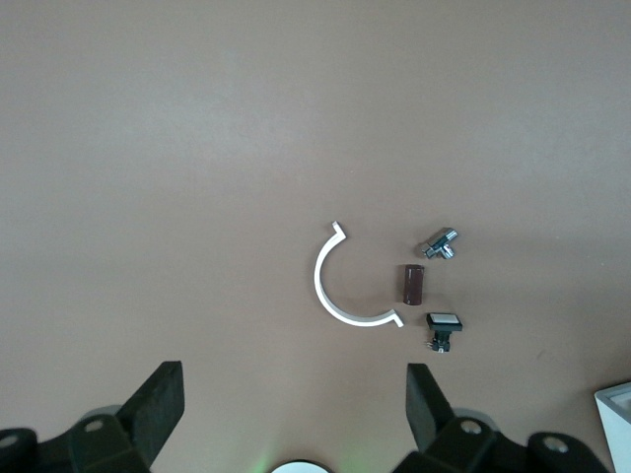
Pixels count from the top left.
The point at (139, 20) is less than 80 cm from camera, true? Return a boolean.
True
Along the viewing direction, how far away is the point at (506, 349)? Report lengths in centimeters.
64.0
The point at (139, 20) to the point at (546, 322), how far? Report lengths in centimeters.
80.5
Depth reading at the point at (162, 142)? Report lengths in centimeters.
60.5
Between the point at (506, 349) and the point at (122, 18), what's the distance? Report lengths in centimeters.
80.8
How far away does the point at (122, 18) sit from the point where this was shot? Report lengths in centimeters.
57.5
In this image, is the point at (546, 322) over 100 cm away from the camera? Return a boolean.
False
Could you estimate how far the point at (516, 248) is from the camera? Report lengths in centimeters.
61.0
